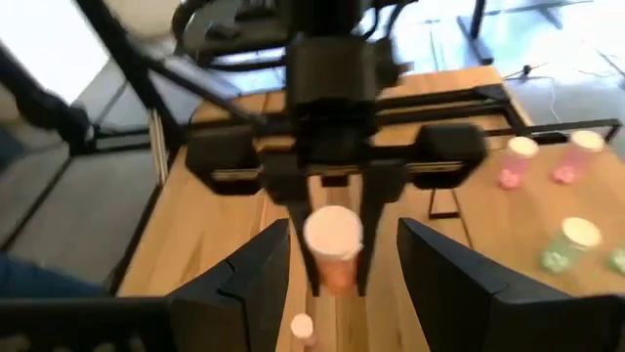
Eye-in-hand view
Is the pink bottle near (521, 151) rightward of where the gripper currently is? yes
Is the white cap near (580, 230) rightward of where the gripper currently is? yes
Estimate the distance between the camera and the pink bottle near (521, 151). A rough figure will do. About 13in.
After a 11in push forward along its pointing axis, is the end effector still shy of the white cap near (580, 230)? no
